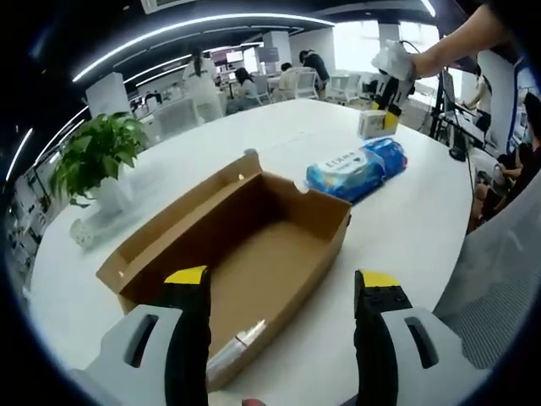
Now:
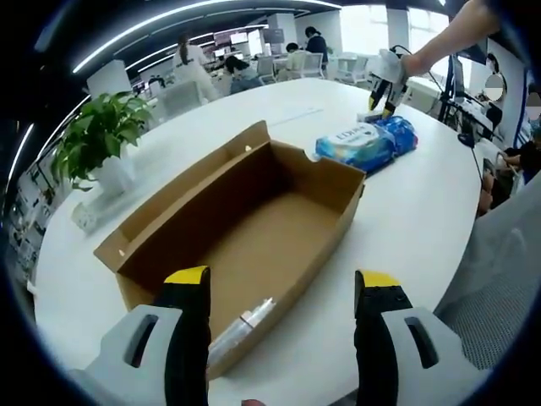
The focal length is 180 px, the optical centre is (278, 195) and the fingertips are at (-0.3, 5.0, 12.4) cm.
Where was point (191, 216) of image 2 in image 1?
[189, 244]
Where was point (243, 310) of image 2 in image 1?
[238, 331]
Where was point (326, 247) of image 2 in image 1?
[315, 273]
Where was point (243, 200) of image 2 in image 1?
[237, 228]
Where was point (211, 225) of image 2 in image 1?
[208, 251]
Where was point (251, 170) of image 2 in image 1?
[245, 199]
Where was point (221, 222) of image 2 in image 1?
[216, 248]
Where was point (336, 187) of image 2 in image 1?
[324, 217]
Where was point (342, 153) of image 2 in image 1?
[332, 181]
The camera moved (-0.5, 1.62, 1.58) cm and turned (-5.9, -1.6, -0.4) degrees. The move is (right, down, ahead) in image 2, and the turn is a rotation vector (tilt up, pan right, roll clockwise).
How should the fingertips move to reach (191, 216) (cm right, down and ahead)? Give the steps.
Match in image 1: (189, 244)
Lens distortion: too large to triangulate
Estimated depth: about 20.7 cm
Right of the camera: about -10.9 cm
Down from the camera: about 2.7 cm
Offset = (right, down, depth) - fingertips = (-10.9, 2.7, 20.7) - (-0.3, 5.0, 12.4) = (-10.6, -2.3, 8.3) cm
Between the fingers? no
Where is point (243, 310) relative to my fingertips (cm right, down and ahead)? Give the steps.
Match in image 1: (238, 331)
Lens distortion: too large to triangulate
Estimated depth: about 17.8 cm
Right of the camera: about -4.1 cm
Down from the camera: about 13.5 cm
Offset = (right, down, depth) - fingertips = (-4.1, 13.5, 17.8) - (-0.3, 5.0, 12.4) = (-3.8, 8.5, 5.4) cm
Between the fingers? no
